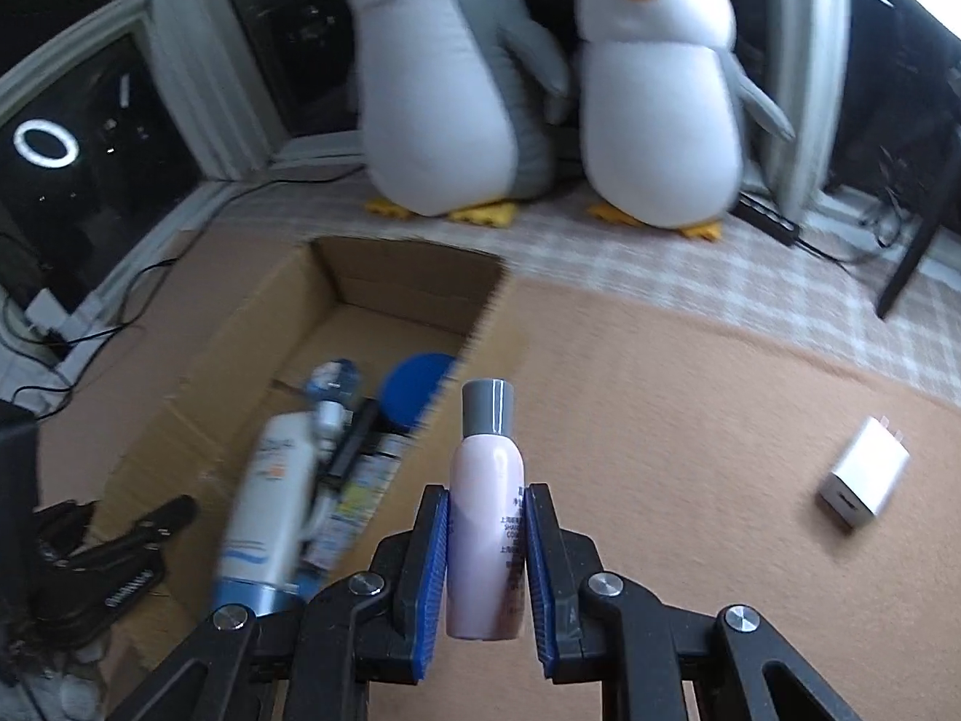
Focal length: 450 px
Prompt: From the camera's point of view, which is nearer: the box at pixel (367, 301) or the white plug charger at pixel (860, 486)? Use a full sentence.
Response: In this photo, of the box at pixel (367, 301) and the white plug charger at pixel (860, 486), the one closer to the camera is the white plug charger.

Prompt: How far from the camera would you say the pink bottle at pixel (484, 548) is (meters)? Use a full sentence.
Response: The camera is separated from the pink bottle at pixel (484, 548) by 0.102 m.

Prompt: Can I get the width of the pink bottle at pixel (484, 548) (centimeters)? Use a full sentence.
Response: A gripper closing on the pink bottle at pixel (484, 548) needs an opening of about 1.8 cm.

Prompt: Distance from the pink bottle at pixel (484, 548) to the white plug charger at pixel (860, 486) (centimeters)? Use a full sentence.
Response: Taking depth into account, the white plug charger at pixel (860, 486) and the pink bottle at pixel (484, 548) are 19.2 cm apart.

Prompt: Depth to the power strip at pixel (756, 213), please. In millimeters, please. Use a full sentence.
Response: The estimated depth of the power strip at pixel (756, 213) from the camera is 302 mm.

